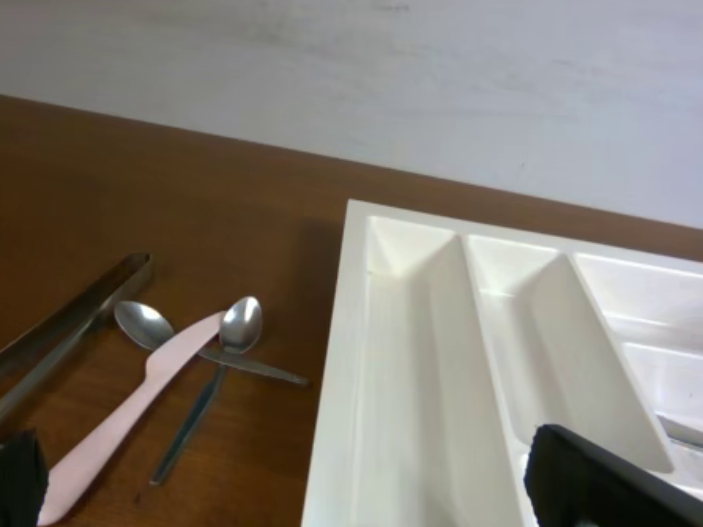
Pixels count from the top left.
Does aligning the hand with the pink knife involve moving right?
No
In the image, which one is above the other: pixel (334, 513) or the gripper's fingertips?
The gripper's fingertips
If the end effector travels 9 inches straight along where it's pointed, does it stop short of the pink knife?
No
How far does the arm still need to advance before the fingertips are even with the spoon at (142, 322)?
Roughly 8.3 inches
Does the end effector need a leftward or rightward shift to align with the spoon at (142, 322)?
Left
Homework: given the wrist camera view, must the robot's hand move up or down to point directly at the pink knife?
Down
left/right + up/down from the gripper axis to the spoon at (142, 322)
Left by 3.7 inches; down by 3.9 inches
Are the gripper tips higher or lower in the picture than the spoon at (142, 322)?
Lower
